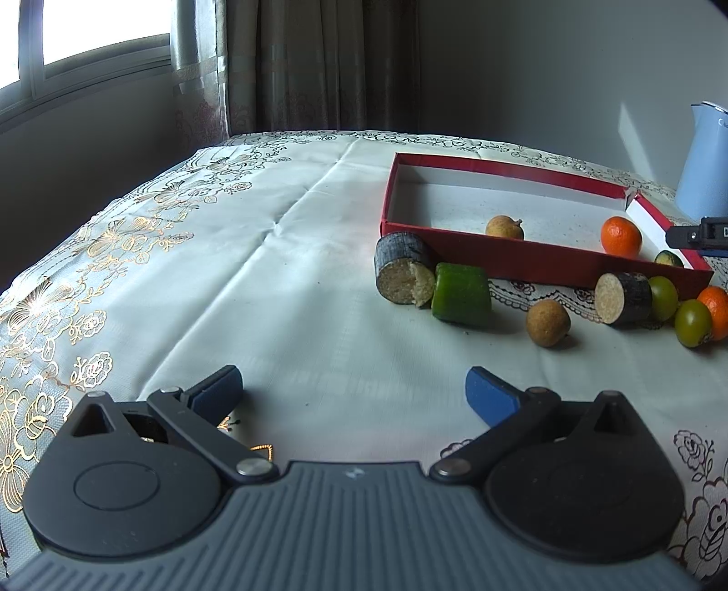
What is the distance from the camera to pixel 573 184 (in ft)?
1.10

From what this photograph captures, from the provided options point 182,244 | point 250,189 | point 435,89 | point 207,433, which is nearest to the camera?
point 207,433

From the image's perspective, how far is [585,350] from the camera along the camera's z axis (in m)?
0.17

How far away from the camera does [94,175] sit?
58.6 centimetres

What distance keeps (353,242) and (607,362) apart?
20.1 centimetres

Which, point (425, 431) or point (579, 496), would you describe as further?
point (425, 431)

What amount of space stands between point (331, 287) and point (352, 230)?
7.6 cm

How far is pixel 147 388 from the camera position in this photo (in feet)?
0.48

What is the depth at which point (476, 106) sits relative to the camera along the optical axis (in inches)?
42.41

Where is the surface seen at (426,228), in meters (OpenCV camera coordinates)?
(0.045, -0.037, 0.208)

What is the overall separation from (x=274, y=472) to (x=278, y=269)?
18.5cm

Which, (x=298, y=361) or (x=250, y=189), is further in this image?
(x=250, y=189)

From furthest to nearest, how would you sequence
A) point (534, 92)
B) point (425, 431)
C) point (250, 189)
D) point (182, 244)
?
1. point (534, 92)
2. point (250, 189)
3. point (182, 244)
4. point (425, 431)

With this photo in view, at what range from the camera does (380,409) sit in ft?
0.47

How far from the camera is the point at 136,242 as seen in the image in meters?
0.28

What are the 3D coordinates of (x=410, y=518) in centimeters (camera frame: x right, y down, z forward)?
(1.0, 3.9, 4.7)

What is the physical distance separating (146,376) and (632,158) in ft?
4.27

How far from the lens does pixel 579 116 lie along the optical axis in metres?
0.85

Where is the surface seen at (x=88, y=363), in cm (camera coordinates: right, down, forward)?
(-16.2, 4.6, 15.7)

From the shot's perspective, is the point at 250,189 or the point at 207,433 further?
the point at 250,189

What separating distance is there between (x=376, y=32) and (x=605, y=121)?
0.84 metres

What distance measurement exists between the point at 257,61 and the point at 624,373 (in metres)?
0.84

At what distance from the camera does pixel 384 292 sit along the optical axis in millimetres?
204
